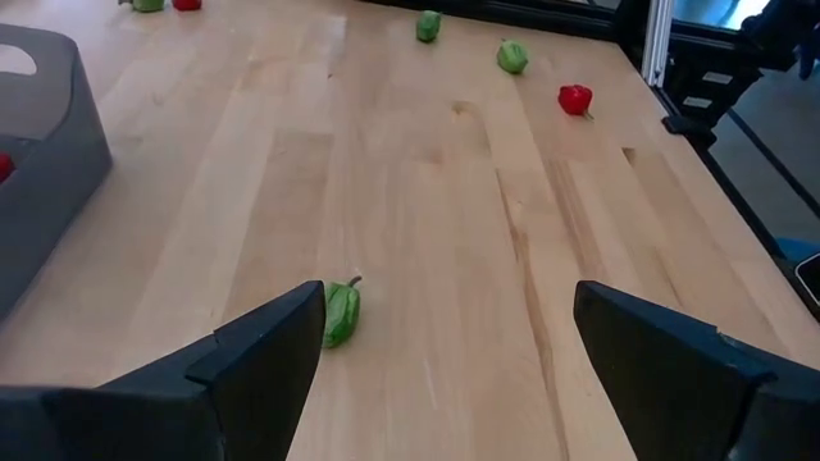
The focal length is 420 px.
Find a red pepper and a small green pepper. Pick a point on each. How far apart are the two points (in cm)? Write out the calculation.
Red pepper: pixel (577, 95), depth ≈ 43.1 cm
Small green pepper: pixel (510, 56), depth ≈ 46.4 cm
Offset across the image ≈ 8.2 cm
Depth offset = 46.4 − 43.1 = 3.3 cm
Distance = √(offset across the image² + depth offset²) = √(8.2² + 3.3²) = 8.8 cm
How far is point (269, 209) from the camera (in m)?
0.29
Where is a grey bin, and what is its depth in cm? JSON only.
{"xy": [53, 136], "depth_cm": 22.7}
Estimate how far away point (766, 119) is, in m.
2.30
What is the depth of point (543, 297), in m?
0.28
